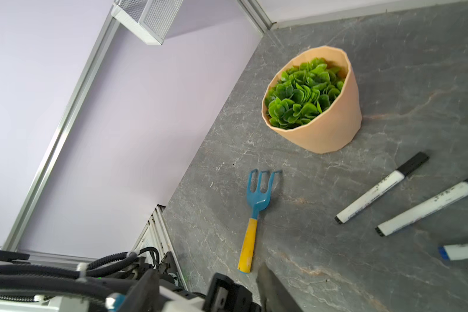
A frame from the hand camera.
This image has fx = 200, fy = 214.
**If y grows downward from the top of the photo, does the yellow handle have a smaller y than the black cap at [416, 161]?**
no

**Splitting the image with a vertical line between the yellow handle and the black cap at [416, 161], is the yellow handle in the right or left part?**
left

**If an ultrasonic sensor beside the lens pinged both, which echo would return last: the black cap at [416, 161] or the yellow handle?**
the yellow handle

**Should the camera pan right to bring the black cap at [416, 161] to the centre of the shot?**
yes

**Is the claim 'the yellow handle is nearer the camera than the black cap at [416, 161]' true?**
no

